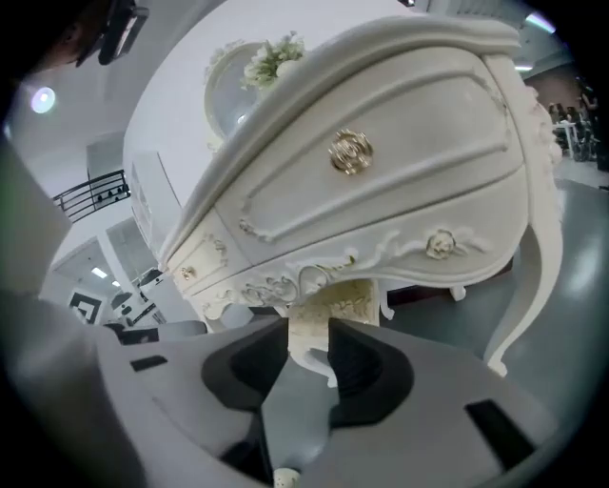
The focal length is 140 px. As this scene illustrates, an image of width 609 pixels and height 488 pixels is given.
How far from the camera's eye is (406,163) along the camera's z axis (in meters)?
0.09

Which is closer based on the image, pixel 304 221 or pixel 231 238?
pixel 304 221

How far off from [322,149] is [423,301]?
0.84 m

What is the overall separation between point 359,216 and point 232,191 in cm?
16.1

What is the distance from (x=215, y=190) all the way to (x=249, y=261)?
119 millimetres

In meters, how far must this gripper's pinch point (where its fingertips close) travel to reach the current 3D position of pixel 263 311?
1.31

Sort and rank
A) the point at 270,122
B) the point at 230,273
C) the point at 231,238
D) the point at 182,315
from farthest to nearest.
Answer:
the point at 182,315
the point at 230,273
the point at 231,238
the point at 270,122

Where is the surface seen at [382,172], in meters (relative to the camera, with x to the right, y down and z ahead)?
(0.061, -0.059, 0.098)

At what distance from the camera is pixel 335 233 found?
0.14m

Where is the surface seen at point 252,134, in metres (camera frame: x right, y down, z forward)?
(-0.052, -0.111, 0.115)

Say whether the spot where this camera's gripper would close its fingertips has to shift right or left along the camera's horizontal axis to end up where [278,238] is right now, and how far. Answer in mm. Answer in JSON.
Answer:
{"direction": "left", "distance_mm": 28}

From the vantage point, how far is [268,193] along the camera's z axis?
154 millimetres

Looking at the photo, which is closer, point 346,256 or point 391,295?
point 346,256

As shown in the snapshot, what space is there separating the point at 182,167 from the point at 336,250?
120.5 centimetres

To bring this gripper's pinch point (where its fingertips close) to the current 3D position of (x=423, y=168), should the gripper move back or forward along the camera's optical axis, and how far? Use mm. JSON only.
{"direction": "back", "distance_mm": 24}

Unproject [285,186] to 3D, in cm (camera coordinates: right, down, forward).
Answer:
(-2.0, -6.4, 14.0)

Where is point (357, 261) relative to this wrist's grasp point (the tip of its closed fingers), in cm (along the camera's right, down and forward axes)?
(6.1, -3.9, 3.9)

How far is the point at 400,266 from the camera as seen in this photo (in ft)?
0.42

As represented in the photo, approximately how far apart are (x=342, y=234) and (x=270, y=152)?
0.11 metres

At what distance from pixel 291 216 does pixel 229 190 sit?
99mm

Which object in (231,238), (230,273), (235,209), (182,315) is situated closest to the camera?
(235,209)

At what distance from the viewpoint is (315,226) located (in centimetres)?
14.9

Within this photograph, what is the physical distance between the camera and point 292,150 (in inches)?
4.69

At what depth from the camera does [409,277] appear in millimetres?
129

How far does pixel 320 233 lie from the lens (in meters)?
0.15

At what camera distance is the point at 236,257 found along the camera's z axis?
0.756 feet

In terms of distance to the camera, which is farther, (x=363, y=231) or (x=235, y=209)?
(x=235, y=209)
